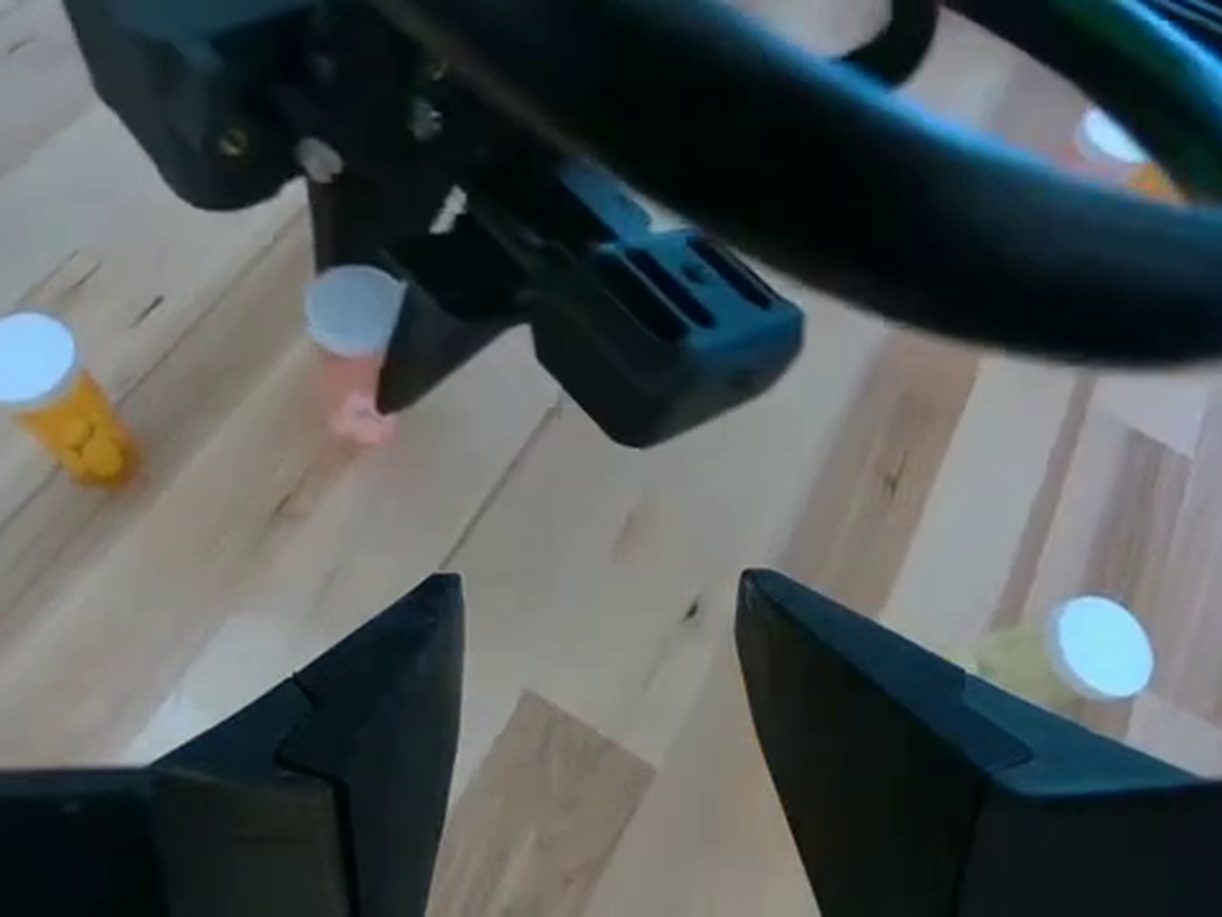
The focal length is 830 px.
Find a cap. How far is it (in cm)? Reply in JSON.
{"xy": [1103, 653], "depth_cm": 21.3}
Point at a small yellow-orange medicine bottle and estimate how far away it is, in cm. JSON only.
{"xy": [26, 373], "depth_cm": 21.0}
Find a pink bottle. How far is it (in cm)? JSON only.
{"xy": [355, 294], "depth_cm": 21.7}
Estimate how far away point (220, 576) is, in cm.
25.5
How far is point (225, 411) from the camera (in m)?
0.278
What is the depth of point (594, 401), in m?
0.149
